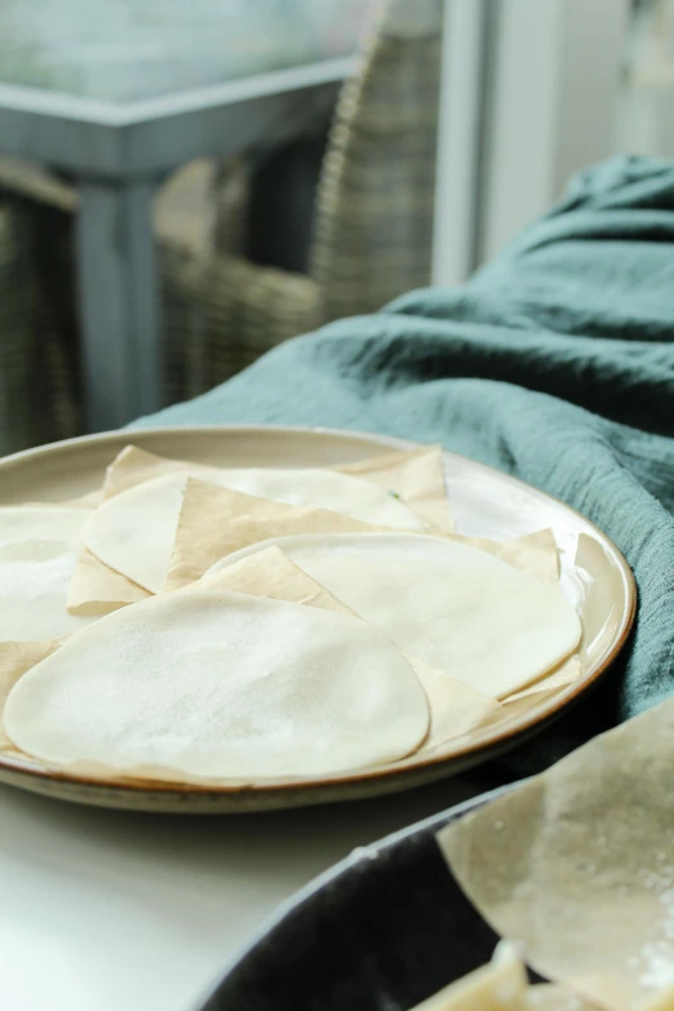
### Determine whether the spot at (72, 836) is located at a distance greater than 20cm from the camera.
yes

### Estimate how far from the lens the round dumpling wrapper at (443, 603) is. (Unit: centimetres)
~46.6cm

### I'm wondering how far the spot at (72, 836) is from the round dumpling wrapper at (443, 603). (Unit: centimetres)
~11.6cm

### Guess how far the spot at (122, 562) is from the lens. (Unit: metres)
~0.472m

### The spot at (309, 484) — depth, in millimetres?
~524mm

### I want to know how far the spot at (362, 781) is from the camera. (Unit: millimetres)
~415mm

